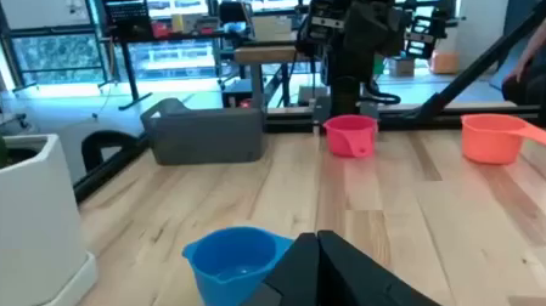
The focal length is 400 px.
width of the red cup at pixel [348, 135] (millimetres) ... 76
